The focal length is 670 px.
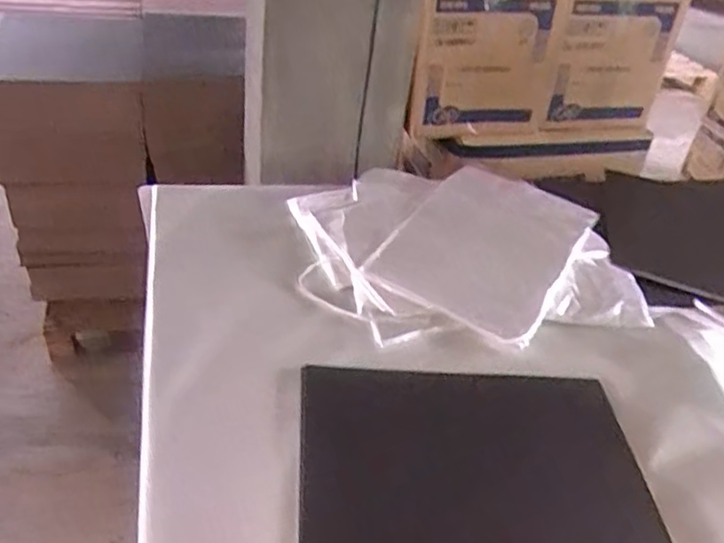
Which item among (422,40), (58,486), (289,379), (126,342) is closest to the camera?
(289,379)

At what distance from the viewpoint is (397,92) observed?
3.761ft

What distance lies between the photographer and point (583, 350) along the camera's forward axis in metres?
0.86

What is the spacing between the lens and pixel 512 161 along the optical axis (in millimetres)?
1250

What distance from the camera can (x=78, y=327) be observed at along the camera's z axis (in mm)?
1722

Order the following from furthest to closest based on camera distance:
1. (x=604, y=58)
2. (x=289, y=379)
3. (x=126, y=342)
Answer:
(x=126, y=342)
(x=604, y=58)
(x=289, y=379)

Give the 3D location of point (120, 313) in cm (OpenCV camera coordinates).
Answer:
(-62.5, 10.9, 174.1)

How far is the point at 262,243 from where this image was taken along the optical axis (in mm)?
1025

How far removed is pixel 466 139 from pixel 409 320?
48.3 centimetres

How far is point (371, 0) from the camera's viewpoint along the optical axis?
1.00 meters

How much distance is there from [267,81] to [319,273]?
335mm

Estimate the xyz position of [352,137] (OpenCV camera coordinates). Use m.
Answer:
(-0.016, -0.236, 1.189)

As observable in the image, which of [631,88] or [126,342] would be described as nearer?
[631,88]

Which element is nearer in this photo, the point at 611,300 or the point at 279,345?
the point at 279,345

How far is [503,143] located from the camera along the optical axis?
124.0 cm

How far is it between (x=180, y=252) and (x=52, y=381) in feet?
2.36

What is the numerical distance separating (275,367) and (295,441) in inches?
3.51

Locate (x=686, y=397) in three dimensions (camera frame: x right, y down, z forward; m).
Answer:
(0.393, 0.153, 0.815)

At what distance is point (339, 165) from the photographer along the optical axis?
123.3 cm

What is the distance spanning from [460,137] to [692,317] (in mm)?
501

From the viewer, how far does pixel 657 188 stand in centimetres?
121.4

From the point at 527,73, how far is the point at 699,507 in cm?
73.6

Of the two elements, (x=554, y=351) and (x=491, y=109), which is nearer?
(x=554, y=351)
